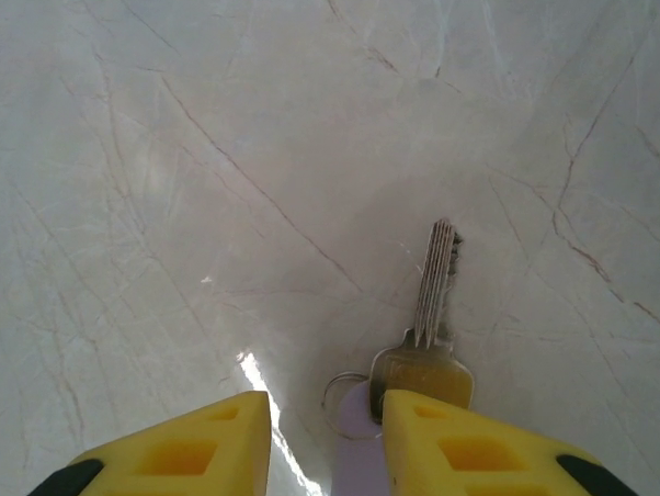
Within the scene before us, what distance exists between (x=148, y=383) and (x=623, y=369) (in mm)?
123

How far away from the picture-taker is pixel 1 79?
144 mm

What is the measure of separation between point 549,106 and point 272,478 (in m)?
0.118

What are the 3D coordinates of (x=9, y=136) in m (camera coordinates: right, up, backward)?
(-0.108, 0.038, -0.141)

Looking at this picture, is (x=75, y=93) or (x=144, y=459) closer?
(x=144, y=459)

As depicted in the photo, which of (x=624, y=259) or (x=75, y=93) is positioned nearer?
(x=624, y=259)

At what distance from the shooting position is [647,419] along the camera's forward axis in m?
0.097

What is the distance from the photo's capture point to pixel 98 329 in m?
0.128

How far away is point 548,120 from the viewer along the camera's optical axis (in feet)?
0.347

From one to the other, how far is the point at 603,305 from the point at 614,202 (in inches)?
0.95

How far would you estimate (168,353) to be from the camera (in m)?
0.123

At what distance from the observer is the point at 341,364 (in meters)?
0.112

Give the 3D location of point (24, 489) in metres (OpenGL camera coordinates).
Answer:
(-0.095, -0.075, -0.130)

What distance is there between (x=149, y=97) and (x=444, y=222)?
0.314ft

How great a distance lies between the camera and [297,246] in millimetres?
117

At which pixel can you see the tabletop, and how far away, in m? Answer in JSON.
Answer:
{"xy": [138, 150], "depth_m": 0.130}

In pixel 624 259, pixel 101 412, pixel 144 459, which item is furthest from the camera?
pixel 101 412

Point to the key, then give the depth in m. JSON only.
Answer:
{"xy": [433, 316], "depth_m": 0.107}

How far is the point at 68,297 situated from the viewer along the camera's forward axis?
0.132 m
